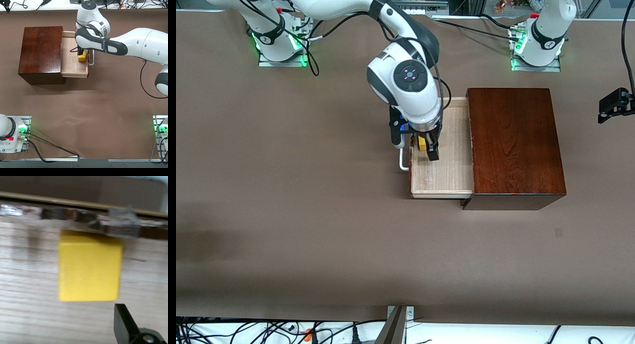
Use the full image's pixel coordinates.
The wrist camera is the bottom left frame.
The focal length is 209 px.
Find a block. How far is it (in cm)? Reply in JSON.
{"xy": [88, 266], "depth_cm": 16.5}
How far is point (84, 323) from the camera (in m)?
0.236
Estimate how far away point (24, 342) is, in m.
0.243
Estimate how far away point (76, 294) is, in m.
0.172
